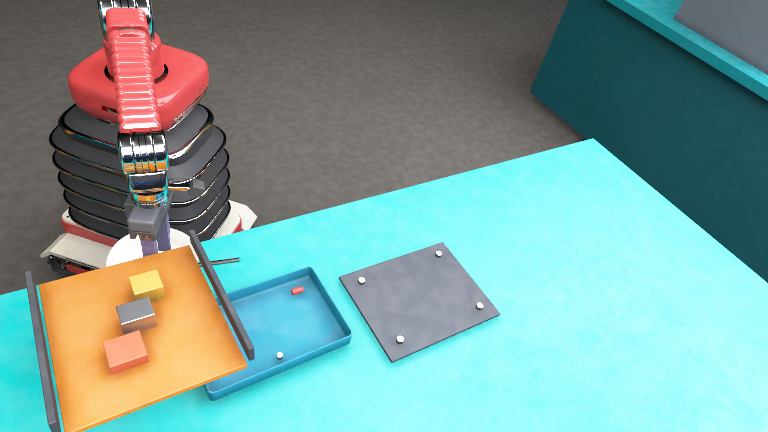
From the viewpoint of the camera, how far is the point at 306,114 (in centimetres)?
306.8

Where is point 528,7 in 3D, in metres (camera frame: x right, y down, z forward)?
(1.279, -1.846, 4.826)

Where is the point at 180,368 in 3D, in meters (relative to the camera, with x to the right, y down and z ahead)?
(-0.318, 0.238, 0.851)

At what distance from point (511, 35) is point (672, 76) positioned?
1772mm

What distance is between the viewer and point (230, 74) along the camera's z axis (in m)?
3.213

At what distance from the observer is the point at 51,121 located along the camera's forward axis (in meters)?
2.641

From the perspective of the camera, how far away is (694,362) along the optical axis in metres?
1.278

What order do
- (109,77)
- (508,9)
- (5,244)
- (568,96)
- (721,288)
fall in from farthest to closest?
(508,9) > (568,96) > (5,244) > (109,77) > (721,288)

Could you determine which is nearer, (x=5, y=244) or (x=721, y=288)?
(x=721, y=288)

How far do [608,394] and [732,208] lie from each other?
2.006 meters

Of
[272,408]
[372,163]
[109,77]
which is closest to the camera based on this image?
[272,408]

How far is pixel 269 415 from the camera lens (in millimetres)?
1004

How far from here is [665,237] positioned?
1.589 metres

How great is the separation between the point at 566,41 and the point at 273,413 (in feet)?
9.776

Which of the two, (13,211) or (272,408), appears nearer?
(272,408)

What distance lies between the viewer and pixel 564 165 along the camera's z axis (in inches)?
69.14

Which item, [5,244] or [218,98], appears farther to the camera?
[218,98]

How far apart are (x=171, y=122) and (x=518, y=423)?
1.259 metres

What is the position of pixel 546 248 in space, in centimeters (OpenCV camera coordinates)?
(43.6, 8.7, 146.2)

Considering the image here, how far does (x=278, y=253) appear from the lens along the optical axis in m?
1.280

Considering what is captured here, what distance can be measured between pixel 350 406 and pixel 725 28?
2603 millimetres

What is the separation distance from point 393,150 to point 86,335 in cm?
223.5

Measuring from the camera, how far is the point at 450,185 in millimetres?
1577
